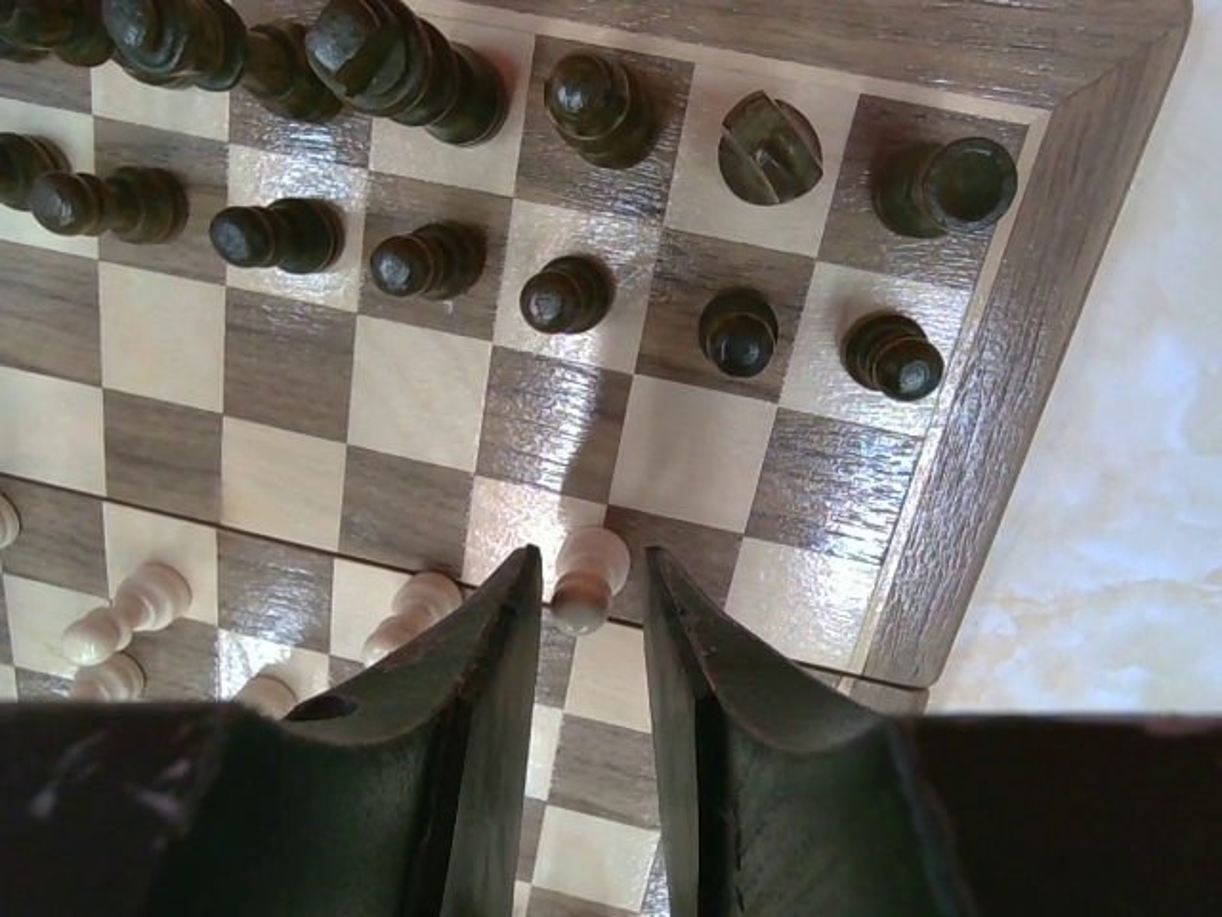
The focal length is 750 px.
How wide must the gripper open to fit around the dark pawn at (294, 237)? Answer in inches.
0.5 inches
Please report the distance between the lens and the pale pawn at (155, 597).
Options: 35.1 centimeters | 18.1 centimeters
18.1 centimeters
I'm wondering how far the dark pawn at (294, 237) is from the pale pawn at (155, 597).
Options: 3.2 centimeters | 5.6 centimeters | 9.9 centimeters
9.9 centimeters
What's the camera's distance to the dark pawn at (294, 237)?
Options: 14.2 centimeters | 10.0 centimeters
14.2 centimeters
